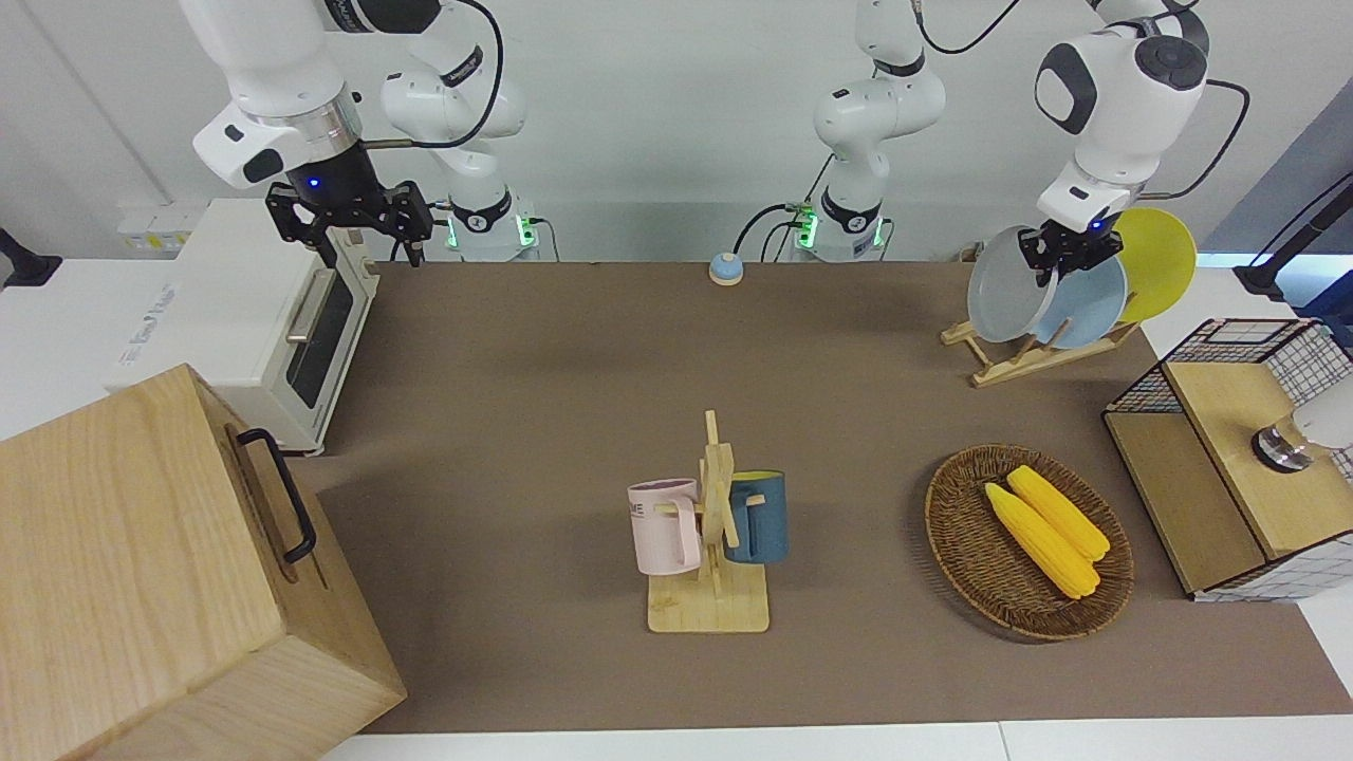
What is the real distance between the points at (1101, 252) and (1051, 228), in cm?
8.9
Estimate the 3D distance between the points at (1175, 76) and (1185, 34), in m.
0.129
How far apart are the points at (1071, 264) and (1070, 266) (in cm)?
0.4
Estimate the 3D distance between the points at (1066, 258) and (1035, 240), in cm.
7.5
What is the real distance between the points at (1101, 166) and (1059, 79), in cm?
11.0
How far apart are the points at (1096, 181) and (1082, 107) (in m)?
0.087
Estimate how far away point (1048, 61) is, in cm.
75.3
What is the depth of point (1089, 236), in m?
0.828
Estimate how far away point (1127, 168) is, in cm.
73.1
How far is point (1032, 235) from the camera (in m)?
0.886
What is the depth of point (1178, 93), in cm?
65.4
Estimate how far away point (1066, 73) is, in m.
0.732
